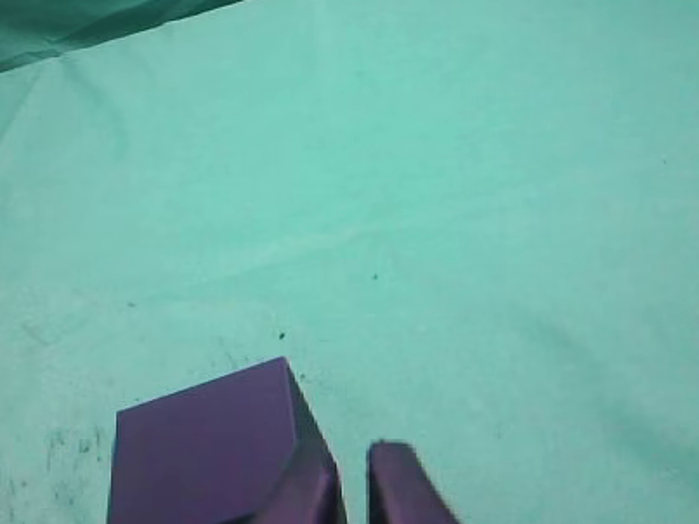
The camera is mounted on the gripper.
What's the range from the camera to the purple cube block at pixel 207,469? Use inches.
~8.8 in

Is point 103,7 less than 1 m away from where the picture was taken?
yes

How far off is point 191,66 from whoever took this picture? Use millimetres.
~595 mm

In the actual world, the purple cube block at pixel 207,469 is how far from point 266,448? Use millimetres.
~16 mm

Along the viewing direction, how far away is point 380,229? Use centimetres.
~37.6 cm

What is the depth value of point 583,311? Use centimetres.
~30.1 cm

